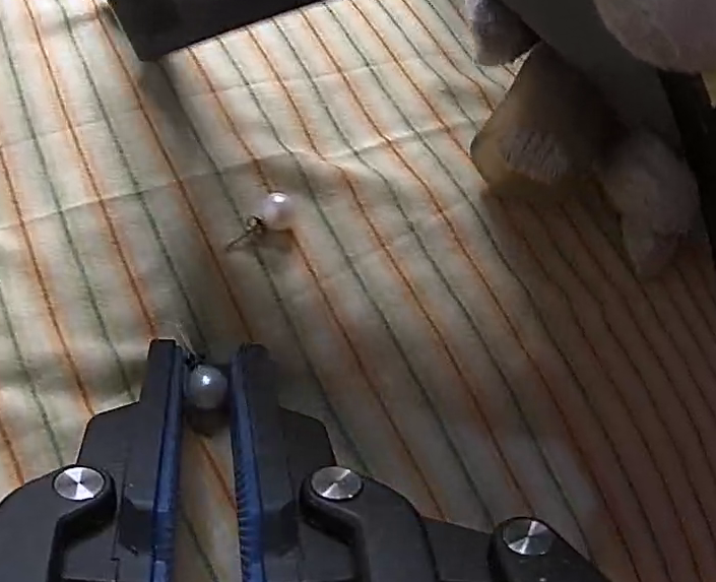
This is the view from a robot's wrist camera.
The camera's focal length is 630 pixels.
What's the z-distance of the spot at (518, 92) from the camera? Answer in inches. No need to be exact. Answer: 5 in
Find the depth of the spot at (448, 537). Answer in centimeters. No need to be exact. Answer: 8 cm
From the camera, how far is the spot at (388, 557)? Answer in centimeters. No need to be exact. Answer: 7 cm
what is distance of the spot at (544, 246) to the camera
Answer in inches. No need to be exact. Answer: 6 in
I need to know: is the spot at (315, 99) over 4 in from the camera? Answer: yep
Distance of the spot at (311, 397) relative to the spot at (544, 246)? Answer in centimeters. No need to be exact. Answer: 7 cm
